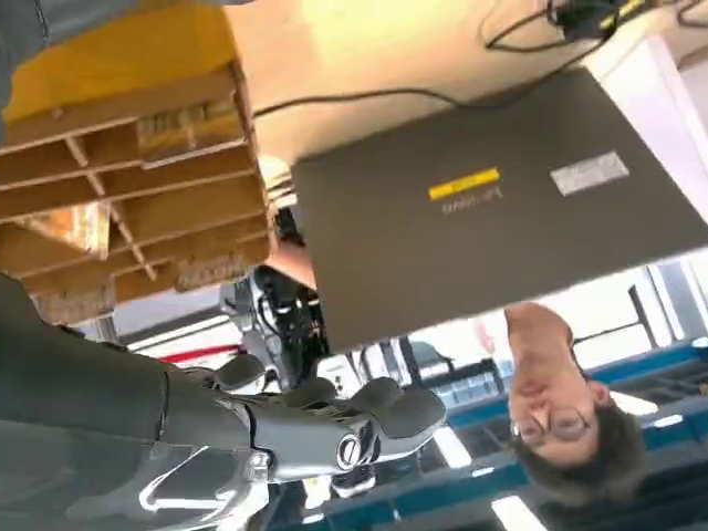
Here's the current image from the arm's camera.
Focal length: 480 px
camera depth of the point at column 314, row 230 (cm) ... 54.1
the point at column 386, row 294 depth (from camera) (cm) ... 49.2
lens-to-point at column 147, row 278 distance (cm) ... 39.9
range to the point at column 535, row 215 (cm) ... 50.1
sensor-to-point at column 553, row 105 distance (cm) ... 55.1
